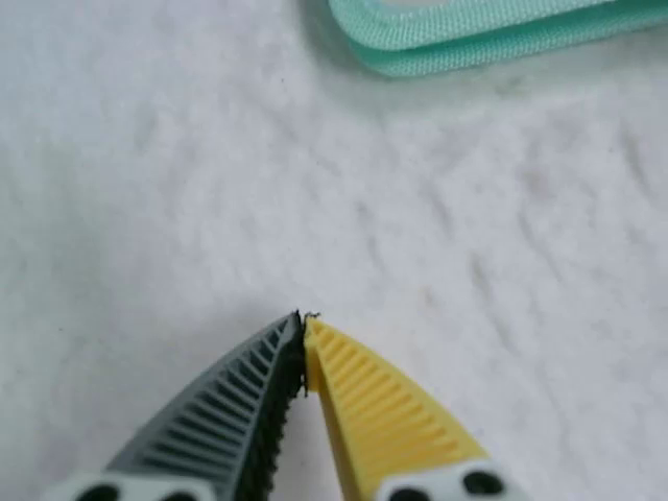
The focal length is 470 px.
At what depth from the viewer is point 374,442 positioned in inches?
3.53

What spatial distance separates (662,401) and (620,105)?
85 mm

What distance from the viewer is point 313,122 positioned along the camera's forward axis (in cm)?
15.6

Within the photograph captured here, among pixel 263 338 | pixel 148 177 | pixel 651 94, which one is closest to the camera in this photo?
pixel 263 338

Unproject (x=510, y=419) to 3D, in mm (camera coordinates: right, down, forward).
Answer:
(50, 47, 133)

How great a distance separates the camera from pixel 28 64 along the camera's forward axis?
0.18 m

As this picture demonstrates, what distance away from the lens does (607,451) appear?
0.13 m

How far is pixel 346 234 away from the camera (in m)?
0.15

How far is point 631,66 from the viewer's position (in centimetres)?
14.2

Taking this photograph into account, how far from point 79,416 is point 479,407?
5.00 inches

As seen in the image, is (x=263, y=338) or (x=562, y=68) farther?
(x=562, y=68)

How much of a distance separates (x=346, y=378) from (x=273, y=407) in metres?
0.02

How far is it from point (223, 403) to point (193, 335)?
0.06 m

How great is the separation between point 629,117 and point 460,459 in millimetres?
115

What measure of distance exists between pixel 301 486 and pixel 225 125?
4.65 inches

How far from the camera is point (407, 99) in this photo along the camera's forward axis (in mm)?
152

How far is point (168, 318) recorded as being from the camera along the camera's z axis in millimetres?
155

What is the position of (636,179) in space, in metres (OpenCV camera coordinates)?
(0.087, -0.021, 0.137)

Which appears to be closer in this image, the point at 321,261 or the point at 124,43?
the point at 321,261

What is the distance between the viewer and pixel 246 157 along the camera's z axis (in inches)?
6.25

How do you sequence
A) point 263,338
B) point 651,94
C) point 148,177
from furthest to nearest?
point 148,177, point 651,94, point 263,338

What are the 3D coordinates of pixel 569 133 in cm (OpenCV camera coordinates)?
(7.0, -3.6, 14.2)

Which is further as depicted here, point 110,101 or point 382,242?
point 110,101
